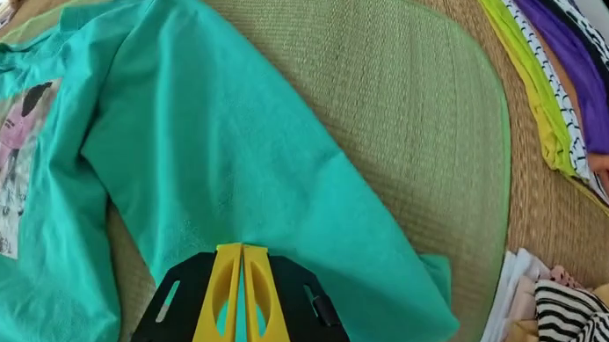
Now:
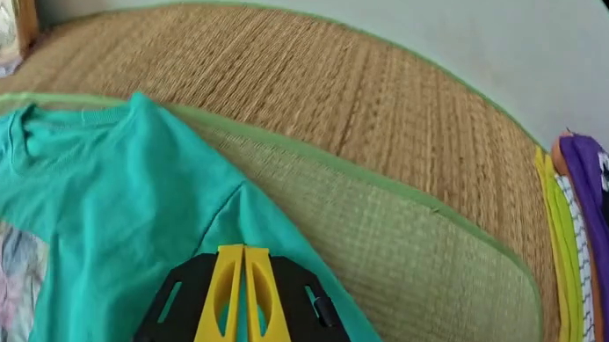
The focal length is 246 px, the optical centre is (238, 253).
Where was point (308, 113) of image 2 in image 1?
out of view
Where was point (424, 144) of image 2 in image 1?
out of view
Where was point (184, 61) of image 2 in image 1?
out of view
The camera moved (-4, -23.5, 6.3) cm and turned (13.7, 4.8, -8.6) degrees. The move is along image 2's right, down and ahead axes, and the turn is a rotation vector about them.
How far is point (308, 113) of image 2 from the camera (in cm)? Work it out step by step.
Match in image 1: out of view, so can't triangulate
Depth by eye ≈ 23.6 cm
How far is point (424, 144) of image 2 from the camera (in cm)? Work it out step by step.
Match in image 1: out of view, so can't triangulate
Depth by eye ≈ 21.9 cm
